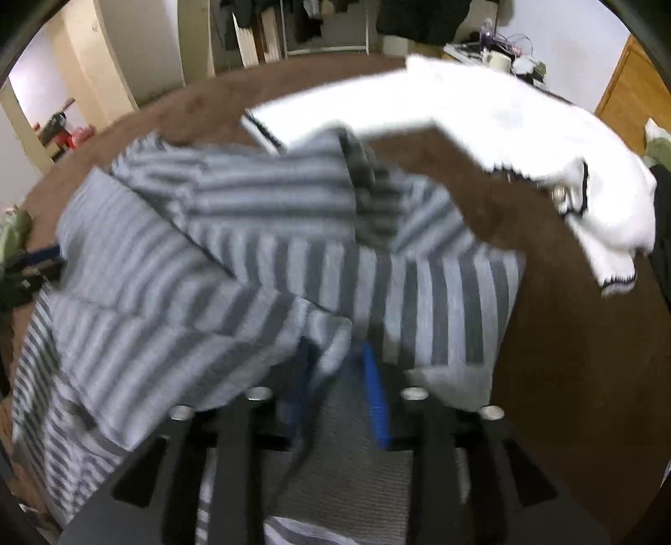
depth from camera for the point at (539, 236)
I'd estimate 172mm.
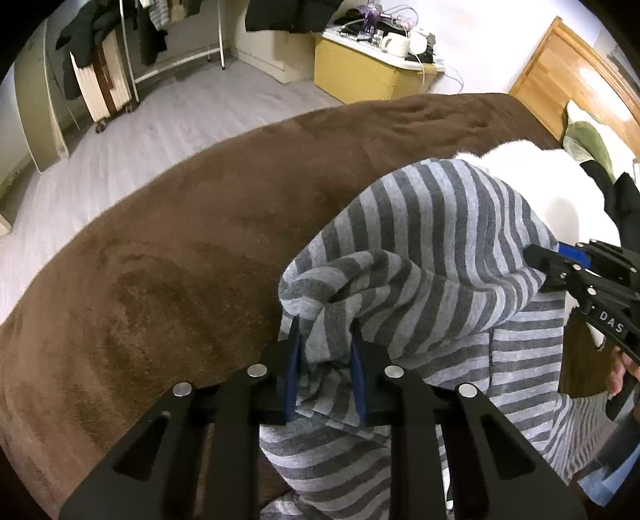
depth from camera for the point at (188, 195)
I'd estimate 156mm.
